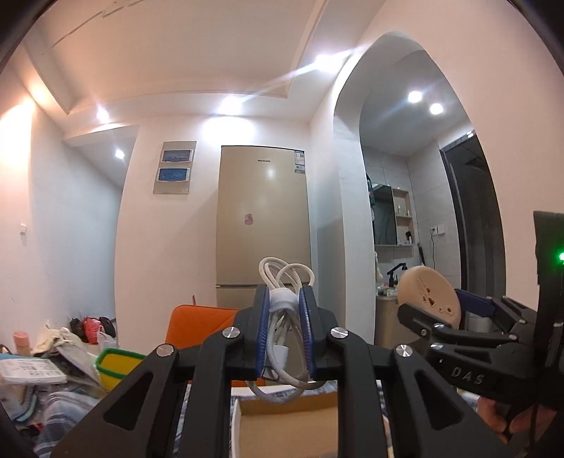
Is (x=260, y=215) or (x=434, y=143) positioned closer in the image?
(x=260, y=215)

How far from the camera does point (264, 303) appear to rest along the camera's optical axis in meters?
0.10

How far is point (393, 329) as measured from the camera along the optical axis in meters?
1.31

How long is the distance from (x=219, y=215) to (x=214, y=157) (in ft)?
2.79

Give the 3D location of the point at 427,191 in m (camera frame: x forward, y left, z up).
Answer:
(1.927, -1.579, 0.470)

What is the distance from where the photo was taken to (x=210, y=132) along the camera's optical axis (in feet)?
5.77

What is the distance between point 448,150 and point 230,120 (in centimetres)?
221.4

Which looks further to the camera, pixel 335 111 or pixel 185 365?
pixel 335 111

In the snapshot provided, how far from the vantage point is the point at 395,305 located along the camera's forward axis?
1.33 m

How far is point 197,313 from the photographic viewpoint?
687 millimetres

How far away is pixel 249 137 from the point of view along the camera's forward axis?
183.0 cm

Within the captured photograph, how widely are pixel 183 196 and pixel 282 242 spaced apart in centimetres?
97.3

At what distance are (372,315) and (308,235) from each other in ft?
2.35

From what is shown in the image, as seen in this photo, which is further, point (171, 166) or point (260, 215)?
point (171, 166)

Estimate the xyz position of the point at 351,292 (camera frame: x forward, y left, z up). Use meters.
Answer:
(1.304, -0.449, -0.364)

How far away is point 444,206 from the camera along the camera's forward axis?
66.77 inches

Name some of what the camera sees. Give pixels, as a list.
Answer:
- bundled white cable (286, 310)

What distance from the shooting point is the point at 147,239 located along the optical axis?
1.50m
